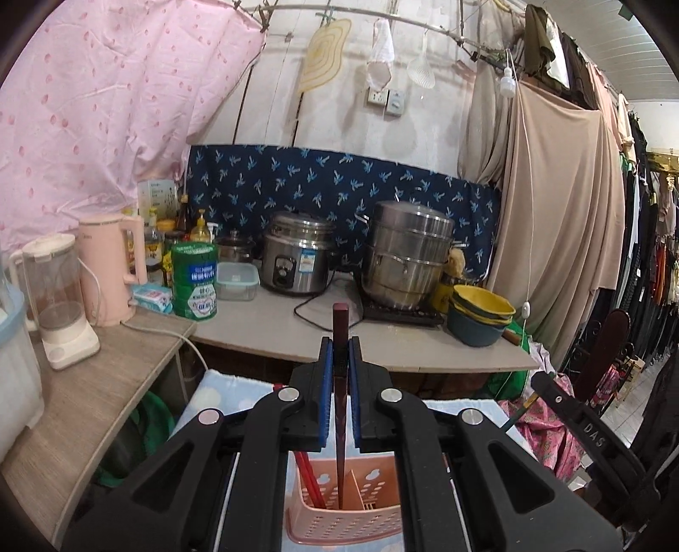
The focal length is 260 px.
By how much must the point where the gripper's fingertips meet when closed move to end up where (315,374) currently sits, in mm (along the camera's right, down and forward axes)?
(-9, 1, -41)

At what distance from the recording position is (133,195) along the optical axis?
69.9 cm

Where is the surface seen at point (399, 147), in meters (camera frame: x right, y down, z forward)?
(0.274, -0.594, 1.092)

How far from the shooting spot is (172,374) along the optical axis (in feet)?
1.801

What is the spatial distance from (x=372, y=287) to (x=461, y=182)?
672 mm

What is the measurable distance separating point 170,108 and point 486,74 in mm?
1408

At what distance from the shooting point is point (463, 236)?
41.71 inches

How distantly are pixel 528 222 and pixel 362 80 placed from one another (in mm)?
1005

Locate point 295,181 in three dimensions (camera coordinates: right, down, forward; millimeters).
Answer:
(-185, -386, 1012)

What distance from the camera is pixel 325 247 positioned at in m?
0.861

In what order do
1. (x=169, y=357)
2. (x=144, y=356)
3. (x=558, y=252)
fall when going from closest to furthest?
(x=144, y=356), (x=169, y=357), (x=558, y=252)

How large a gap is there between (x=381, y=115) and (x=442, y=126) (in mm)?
315

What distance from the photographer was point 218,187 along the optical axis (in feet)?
3.322

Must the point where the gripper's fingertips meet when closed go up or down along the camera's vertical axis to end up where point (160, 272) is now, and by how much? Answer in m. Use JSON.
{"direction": "up", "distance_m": 0.043}

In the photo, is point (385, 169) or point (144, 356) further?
point (385, 169)

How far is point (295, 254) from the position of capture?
81.0 centimetres

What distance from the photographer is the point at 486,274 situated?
1.045m

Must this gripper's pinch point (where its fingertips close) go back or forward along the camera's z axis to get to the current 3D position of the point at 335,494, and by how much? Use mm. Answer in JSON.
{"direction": "forward", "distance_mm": 99}

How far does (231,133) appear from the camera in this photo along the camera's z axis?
101.5 cm

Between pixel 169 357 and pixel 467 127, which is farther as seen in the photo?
pixel 467 127

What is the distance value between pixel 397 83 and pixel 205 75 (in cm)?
86.7

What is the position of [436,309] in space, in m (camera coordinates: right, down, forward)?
(0.368, 0.129, 0.943)

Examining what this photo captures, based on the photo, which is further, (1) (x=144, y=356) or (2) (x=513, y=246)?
(2) (x=513, y=246)

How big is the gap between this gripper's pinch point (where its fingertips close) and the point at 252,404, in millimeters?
381

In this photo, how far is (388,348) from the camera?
671mm

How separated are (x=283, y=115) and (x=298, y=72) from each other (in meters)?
0.241

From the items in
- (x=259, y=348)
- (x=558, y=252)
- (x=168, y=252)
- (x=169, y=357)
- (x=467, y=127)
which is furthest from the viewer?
(x=467, y=127)
